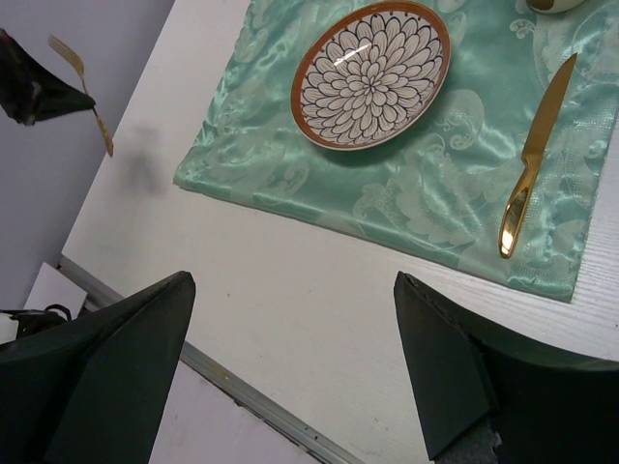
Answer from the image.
* **L/R of the plate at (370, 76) w.r.t. gripper:** right
* **fingertip advance needed to reach the plate:** 0.386 metres
* **the knife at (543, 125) L-R distance from jaws:** right by 0.235 metres
